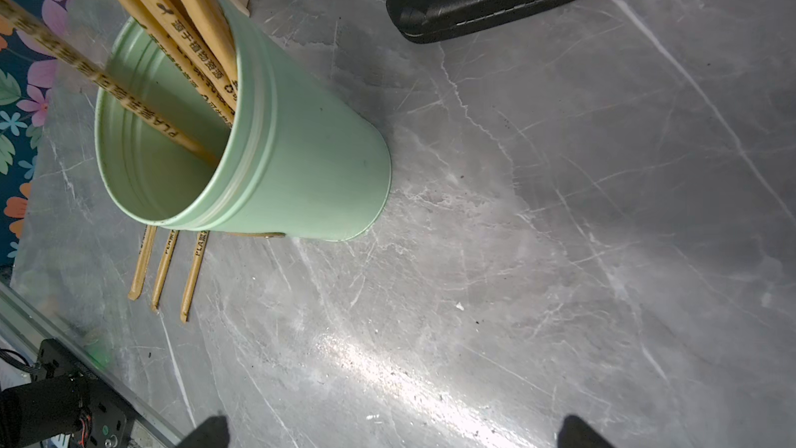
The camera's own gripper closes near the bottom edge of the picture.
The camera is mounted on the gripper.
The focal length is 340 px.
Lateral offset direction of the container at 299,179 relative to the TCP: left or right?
left
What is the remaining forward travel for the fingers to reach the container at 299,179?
about 107 millimeters
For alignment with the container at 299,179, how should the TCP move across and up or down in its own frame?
44 millimeters to the left / 38 millimeters up
